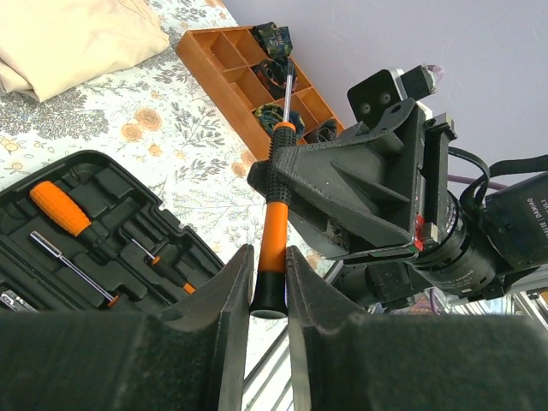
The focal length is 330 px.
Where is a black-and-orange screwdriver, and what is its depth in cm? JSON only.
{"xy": [267, 306], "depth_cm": 12.1}
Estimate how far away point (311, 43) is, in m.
0.745
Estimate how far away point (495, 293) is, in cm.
27.8
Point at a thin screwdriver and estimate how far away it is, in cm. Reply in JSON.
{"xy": [46, 244], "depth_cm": 32.1}
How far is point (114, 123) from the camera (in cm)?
45.2
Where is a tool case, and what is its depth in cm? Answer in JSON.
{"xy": [122, 210], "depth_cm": 40.1}
